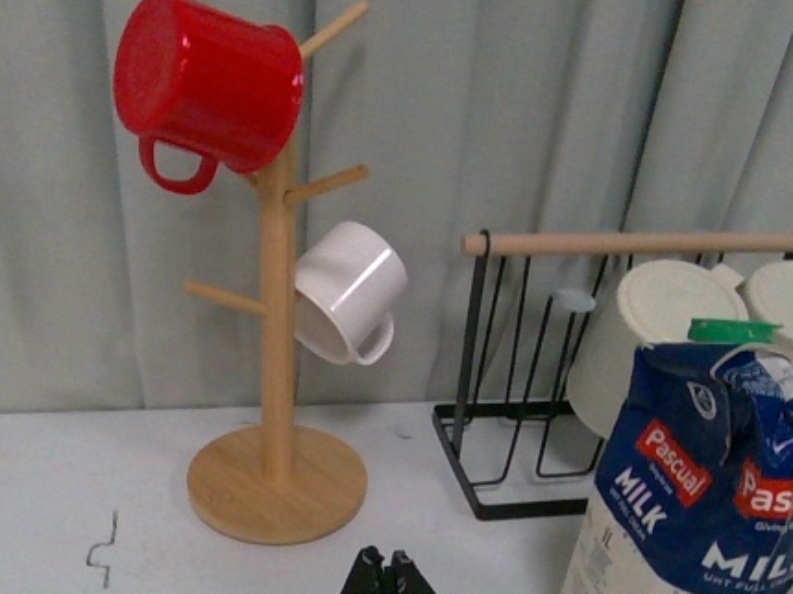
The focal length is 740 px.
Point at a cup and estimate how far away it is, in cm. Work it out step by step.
Pixel: (209, 84)
Edge pixels: (115, 72), (290, 130)
Apparent size = √((290 - 115)² + (130 - 72)²) = 184 px
Real size ≈ 9.1 cm
Distance from the camera = focal length · real size / apparent size = 740 · 9.1 / 184 = 36.6 cm
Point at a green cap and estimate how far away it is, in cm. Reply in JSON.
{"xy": [705, 328], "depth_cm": 29.6}
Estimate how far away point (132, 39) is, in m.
0.355
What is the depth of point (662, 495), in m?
0.317
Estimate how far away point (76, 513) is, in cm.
50.1
